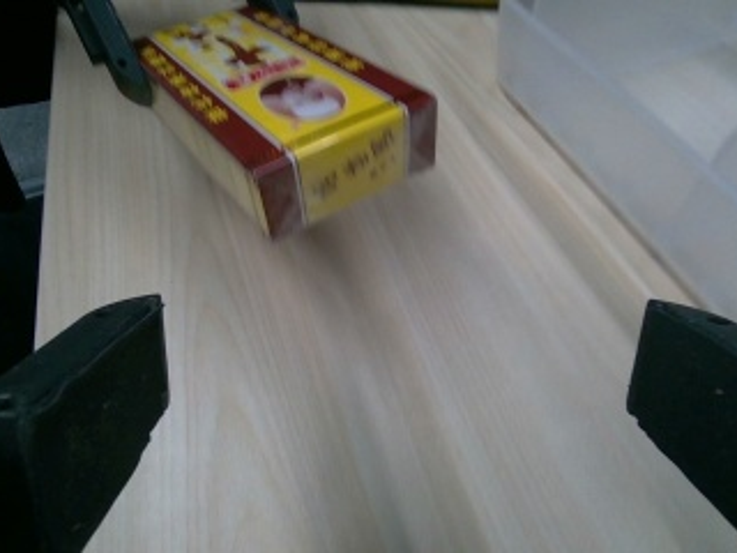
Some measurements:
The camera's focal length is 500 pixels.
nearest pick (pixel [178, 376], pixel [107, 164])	pixel [178, 376]
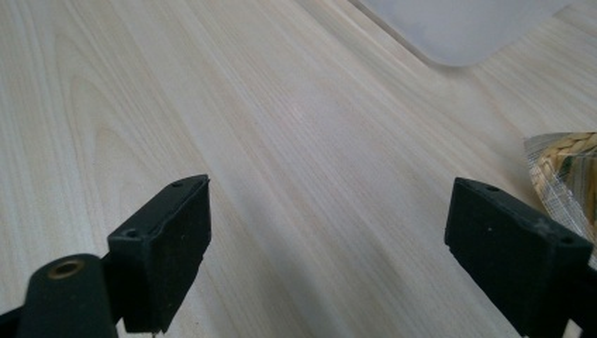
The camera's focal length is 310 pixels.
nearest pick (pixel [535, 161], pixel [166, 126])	pixel [535, 161]
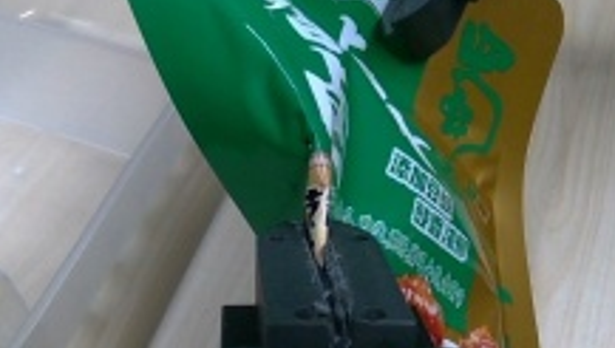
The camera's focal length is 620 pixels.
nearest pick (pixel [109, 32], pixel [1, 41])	pixel [1, 41]
